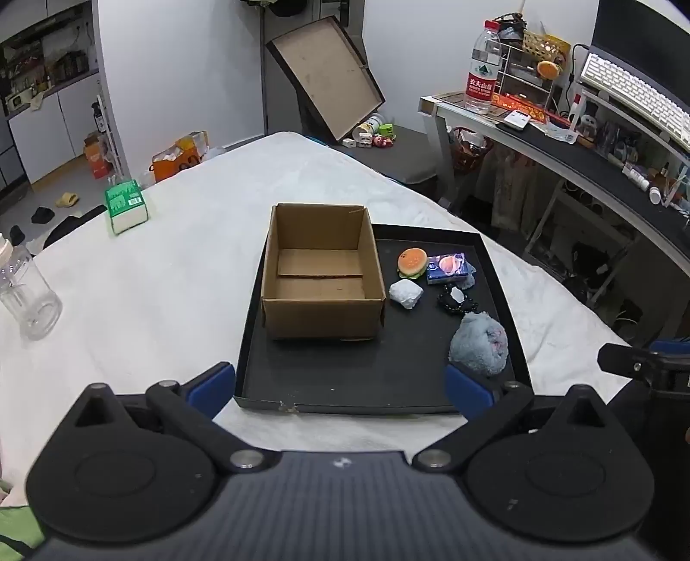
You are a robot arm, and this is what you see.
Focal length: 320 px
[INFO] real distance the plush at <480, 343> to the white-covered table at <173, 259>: 21.4 inches
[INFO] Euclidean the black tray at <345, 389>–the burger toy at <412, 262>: 9.3 inches
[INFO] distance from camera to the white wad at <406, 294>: 18.9 inches
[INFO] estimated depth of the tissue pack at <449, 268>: 20.3 inches
